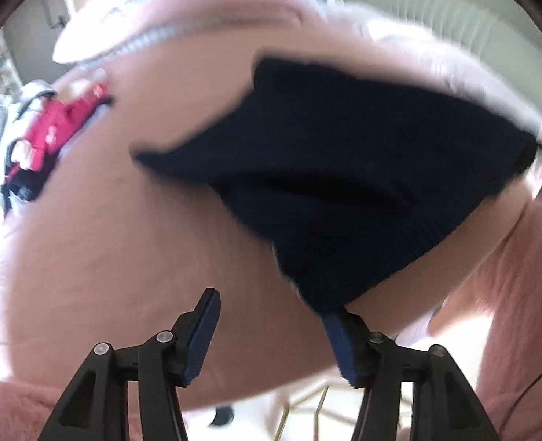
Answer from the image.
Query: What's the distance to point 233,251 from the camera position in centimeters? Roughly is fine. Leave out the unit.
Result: 15
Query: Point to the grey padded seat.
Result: Grey padded seat not found
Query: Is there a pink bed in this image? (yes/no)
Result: Yes
